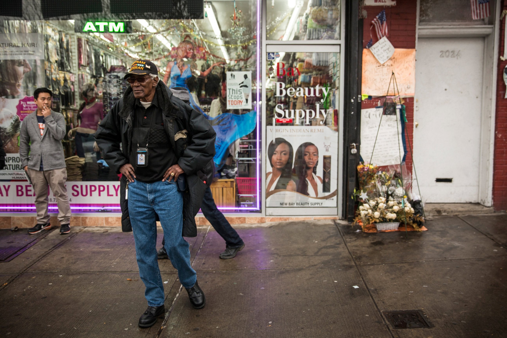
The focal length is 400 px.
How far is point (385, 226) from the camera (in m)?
5.184
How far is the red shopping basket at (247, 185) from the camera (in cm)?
574.6
